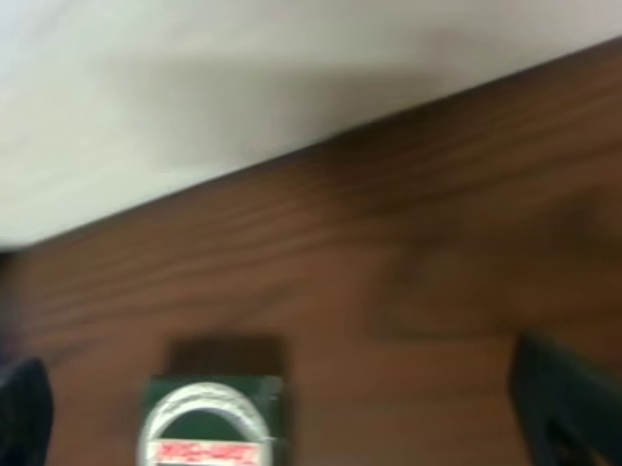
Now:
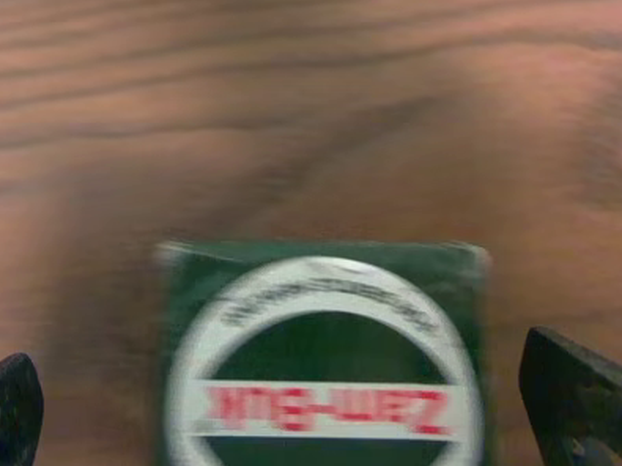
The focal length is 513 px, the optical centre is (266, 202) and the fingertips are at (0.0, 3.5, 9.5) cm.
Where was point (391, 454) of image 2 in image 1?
out of view
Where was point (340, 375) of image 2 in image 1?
[211, 437]
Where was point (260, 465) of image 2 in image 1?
out of view
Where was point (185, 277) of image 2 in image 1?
[150, 391]
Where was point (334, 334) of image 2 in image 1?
[210, 419]
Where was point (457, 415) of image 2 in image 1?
[261, 457]
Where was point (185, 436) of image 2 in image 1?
[147, 463]
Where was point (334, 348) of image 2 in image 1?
[209, 424]
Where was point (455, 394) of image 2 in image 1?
[261, 447]
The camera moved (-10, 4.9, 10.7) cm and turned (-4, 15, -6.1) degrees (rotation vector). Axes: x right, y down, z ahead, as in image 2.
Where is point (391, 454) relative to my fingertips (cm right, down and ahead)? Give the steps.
In image 1: out of view, so can't triangulate
Estimated depth ≈ 9.0 cm
Right of the camera = (x − centre x) × depth / focal length = (391 − 266) × 9.0 / 513 = 2.2 cm
Down from the camera = (y − centre y) × depth / focal length = (454 − 202) × 9.0 / 513 = 4.4 cm
Offset = (right, down, depth) − fingertips = (2.2, 4.4, 9.0) − (0.0, 3.5, 9.5) = (2.2, 0.9, -0.5) cm
Would the fingertips close on that exact spot? maybe
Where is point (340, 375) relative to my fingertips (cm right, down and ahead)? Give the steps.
In image 1: (211, 437)
Lens distortion: small
Corrected for the turn = (211, 437) rotated by (4, -15, 6.1) degrees = (47, 395)
Shift in x = 47 − 340 = -293 px
Pixels from centre = 47 − 266 = -219 px
Depth = (focal length × move right − pixels from centre × move ahead) / shift = (513 × (-10) − (-219) × 10.7) / (-293) = (-5130 − (-2343.3)) / (-293) = -2786.7 / (-293) = 9.5 cm
Right of the camera = (x − centre x) × depth / focal length = (340 − 266) × 9.5 / 513 = 1.4 cm
Down from the camera = (y − centre y) × depth / focal length = (375 − 202) × 9.5 / 513 = 3.2 cm
Offset = (right, down, depth) − fingertips = (1.4, 3.2, 9.5) − (0.0, 3.5, 9.5) = (1.4, -0.3, 0.0) cm
Would the fingertips close on that exact spot? yes
